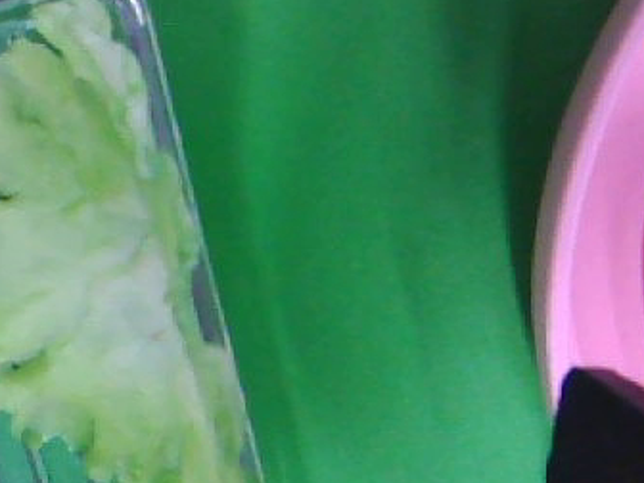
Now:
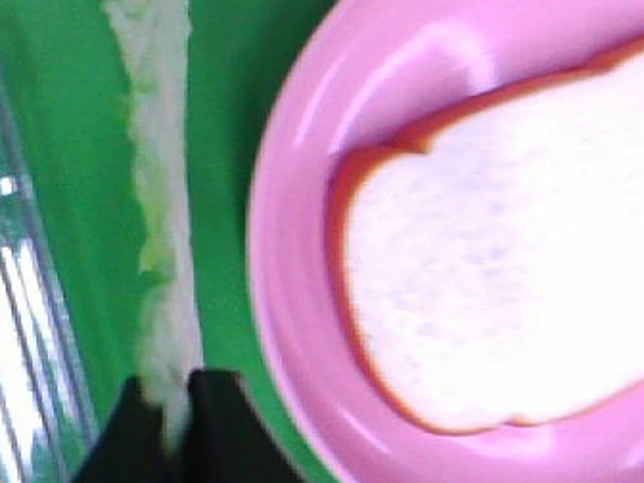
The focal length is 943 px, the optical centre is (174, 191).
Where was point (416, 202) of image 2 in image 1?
out of view
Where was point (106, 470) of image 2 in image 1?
on the gripper
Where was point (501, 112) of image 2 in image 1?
out of view
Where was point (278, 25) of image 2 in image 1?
out of view
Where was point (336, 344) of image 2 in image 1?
out of view
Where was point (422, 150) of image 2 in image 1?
out of view
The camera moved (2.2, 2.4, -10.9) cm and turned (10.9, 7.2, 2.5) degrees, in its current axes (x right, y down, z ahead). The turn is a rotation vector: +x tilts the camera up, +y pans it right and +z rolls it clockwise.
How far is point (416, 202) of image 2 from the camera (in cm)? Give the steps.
Match in image 1: out of view, so can't triangulate
Depth: about 28.0 cm
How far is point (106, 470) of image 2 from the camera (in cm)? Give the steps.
Match in image 1: it moves with the camera, so can't triangulate
Depth: about 9.2 cm
